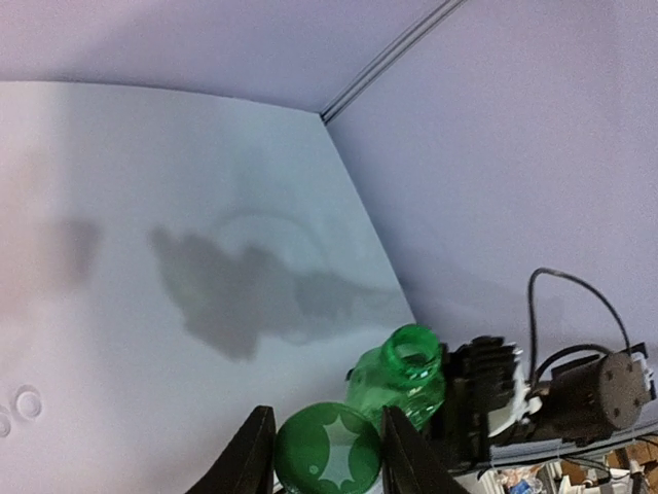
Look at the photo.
(1) Quick one: the green bottle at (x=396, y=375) relative to the gripper fingertips, in centimeters, axes x right, y down, z forward?
Solution: (3.5, 1.4, 7.2)
